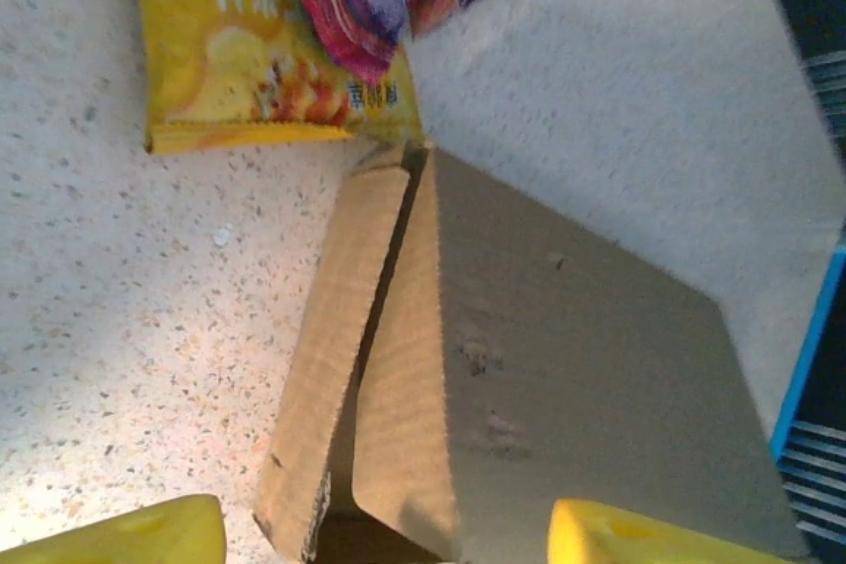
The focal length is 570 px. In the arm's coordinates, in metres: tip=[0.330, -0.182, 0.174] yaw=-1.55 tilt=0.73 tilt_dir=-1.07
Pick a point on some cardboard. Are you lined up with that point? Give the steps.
Cardboard: at (496, 366)
Spot straight below the gripper: (128, 355)
Gap right in the image ≈ 0.105 m
Gap up in the image ≈ -0.002 m
Image right, in the arm's axes = (cos(yaw), sin(yaw)) = (cos(-1.55), sin(-1.55)) = (0.021, -1.000)
Image up, in the arm's axes = (-sin(yaw), cos(yaw)) = (1.000, 0.021)
Move = gap right × image right + gap up × image up = 0.105 × (0.021, -1.000) + (-0.002) × (1.000, 0.021) = (0.000, -0.105) m
Goal = tip + move = (0.330, -0.182) + (0.000, -0.105) = (0.330, -0.287) m
Length of the move = √(0.000² + (-0.105)²) = 0.105 m
Lined up (within 0.02 m)? 0.105 ≥ 0.02, so no
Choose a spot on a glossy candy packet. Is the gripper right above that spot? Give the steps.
Glossy candy packet: at (242, 73)
Spot straight below the gripper: (128, 355)
Gap right in the image ≈ 0.037 m
Gap up in the image ≈ 0.102 m
Image right, in the arm's axes = (cos(yaw), sin(yaw)) = (cos(-1.55), sin(-1.55)) = (0.021, -1.000)
Image up, in the arm's axes = (-sin(yaw), cos(yaw)) = (1.000, 0.021)
Move = gap right × image right + gap up × image up = 0.037 × (0.021, -1.000) + 0.102 × (1.000, 0.021) = (0.103, -0.035) m
Goal = tip + move = (0.330, -0.182) + (0.103, -0.035) = (0.433, -0.217) m
Length of the move = √(0.103² + (-0.035)²) = 0.109 m
Lined up (within 0.02 m)? 0.109 ≥ 0.02, so no
